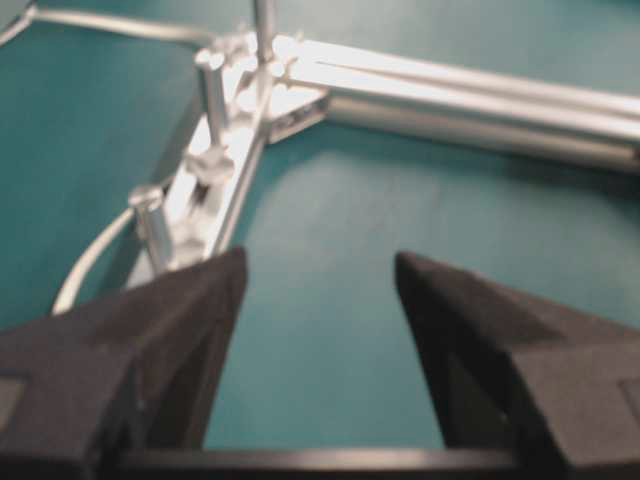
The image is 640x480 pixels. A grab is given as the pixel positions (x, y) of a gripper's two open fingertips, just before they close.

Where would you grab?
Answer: [[175, 117], [247, 123]]

